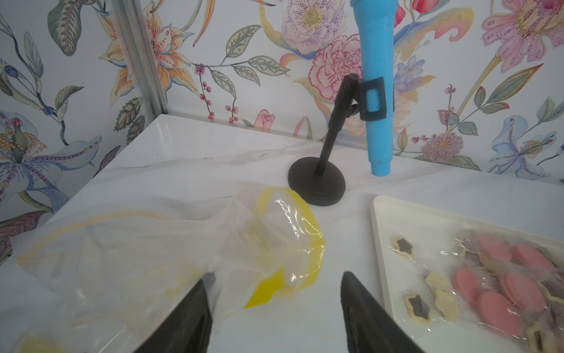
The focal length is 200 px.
In the photo, the ziploc bag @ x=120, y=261 is found to the left of the gripper.
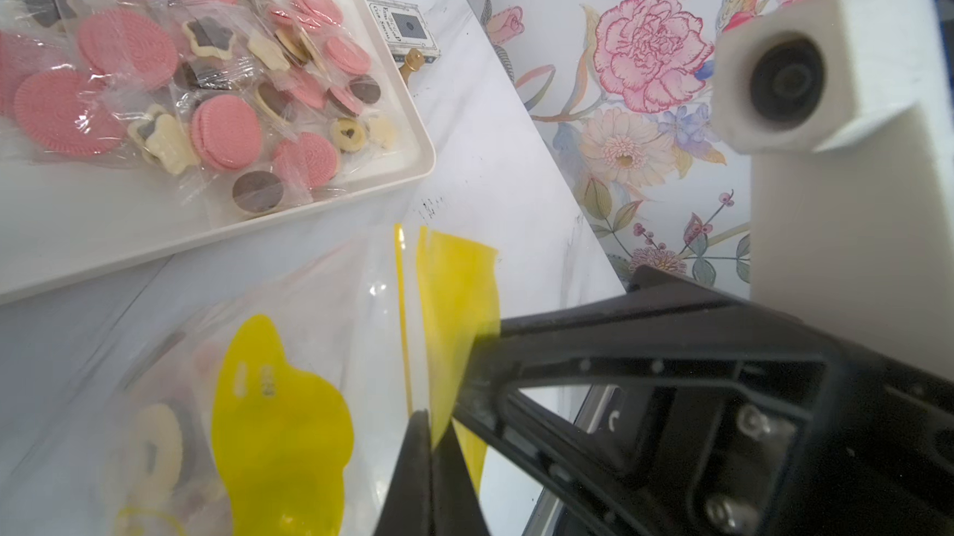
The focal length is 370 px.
In the photo, the white tray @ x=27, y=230 is found to the left of the gripper.
